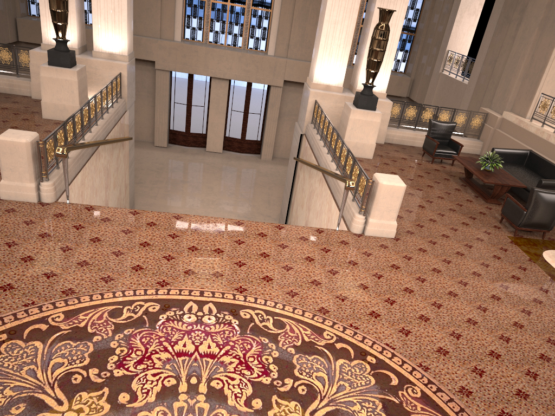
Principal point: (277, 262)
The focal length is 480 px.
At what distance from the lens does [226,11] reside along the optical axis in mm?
16424

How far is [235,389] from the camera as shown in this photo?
12.9 ft

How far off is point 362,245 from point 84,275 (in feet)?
11.7

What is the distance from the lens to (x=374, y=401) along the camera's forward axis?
4.05 metres

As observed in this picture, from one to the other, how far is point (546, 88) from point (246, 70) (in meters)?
9.63

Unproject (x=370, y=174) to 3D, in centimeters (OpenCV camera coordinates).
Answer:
(181, -171, 924)

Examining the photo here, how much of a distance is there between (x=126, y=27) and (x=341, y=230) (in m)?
6.75

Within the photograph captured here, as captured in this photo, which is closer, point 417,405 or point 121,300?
point 417,405

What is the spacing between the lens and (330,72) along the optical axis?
1073 centimetres

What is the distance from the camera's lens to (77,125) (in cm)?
734

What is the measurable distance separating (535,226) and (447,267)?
2.24 m

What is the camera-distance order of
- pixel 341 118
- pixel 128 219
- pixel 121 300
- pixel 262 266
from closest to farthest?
pixel 121 300 < pixel 262 266 < pixel 128 219 < pixel 341 118

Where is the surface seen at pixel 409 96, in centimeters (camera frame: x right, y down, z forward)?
(489, -616, 1769)

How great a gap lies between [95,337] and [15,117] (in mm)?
6713

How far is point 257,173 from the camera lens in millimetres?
16969

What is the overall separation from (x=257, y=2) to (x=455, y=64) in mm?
6949

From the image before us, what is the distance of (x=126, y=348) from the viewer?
4151 mm

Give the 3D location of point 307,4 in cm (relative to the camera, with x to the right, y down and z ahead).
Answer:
(99, -862, 1593)

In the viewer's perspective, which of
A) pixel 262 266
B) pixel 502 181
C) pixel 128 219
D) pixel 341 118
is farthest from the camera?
pixel 341 118

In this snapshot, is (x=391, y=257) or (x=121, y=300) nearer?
(x=121, y=300)

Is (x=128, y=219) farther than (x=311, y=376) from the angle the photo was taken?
Yes

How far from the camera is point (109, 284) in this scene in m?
4.90

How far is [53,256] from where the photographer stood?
5.18 metres
